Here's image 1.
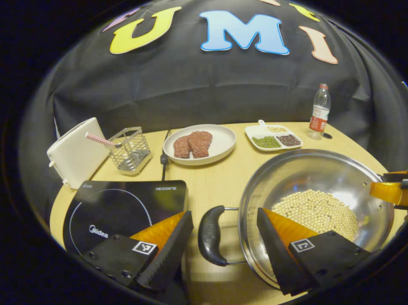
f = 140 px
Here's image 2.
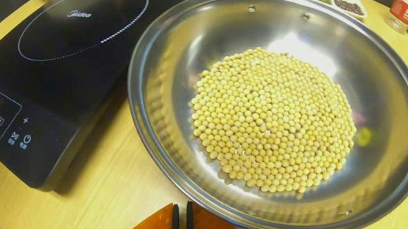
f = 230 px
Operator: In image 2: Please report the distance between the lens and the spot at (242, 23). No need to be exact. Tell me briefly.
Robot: Looks like 0.23 m.
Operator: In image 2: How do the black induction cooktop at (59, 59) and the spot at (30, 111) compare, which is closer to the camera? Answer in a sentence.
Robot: The spot at (30, 111) is nearer the lens.
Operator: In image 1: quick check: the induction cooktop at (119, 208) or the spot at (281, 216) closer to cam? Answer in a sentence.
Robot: That's the spot at (281, 216).
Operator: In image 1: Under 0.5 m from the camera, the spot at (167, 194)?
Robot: Yes
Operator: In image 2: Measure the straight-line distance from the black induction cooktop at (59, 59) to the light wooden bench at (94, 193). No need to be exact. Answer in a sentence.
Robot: That's roughly 0.16 m.
